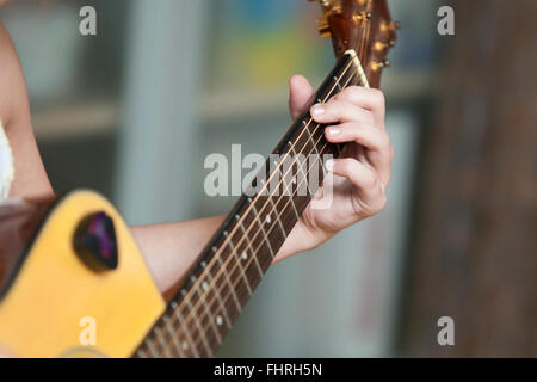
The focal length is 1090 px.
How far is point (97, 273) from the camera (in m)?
1.020
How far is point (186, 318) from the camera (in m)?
1.028
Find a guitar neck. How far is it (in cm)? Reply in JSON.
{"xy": [248, 234], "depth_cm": 109.5}
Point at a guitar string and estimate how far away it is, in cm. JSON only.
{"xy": [263, 209], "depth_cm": 111.6}
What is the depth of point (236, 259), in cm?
107.7
